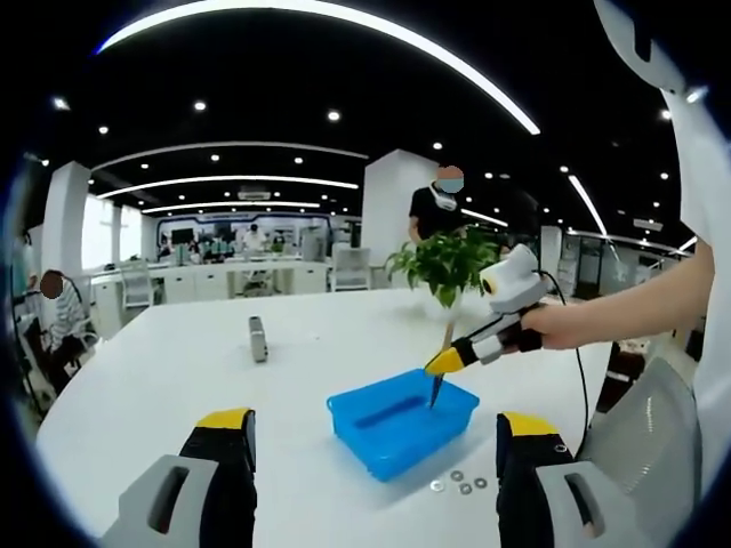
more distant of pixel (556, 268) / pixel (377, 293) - Pixel (556, 268).
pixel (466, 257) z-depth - 0.703 m.
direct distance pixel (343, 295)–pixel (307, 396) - 0.822 m.
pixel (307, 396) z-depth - 0.356 m.
